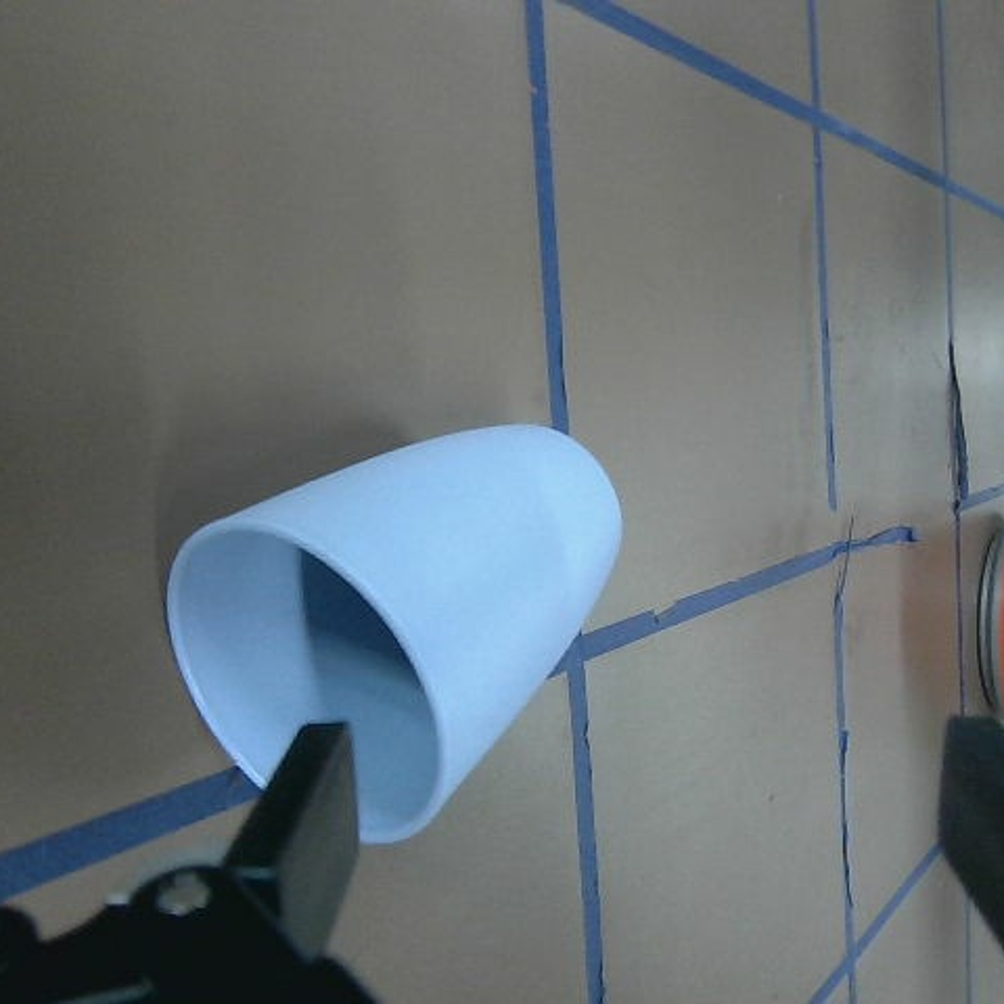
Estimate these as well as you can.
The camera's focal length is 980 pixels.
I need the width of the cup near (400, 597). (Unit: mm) 71 mm
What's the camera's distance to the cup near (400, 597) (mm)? 190 mm
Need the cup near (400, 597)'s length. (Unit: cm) 11.0 cm
